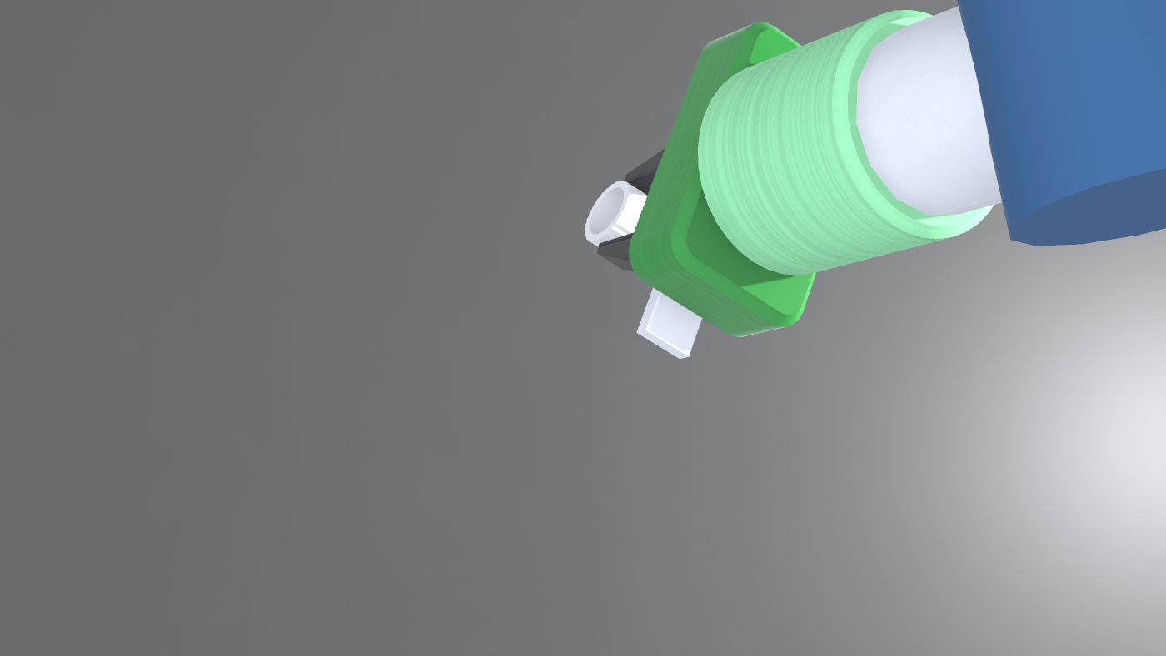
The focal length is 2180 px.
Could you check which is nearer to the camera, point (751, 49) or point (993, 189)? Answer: point (993, 189)
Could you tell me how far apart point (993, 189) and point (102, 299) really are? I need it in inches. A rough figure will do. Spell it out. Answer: twenty-four inches
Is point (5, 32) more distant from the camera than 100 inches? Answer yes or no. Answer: no
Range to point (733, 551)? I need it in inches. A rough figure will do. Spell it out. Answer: forty-two inches
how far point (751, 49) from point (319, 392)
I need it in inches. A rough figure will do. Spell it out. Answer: eighteen inches
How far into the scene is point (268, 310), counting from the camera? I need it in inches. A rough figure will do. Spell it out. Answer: forty-three inches
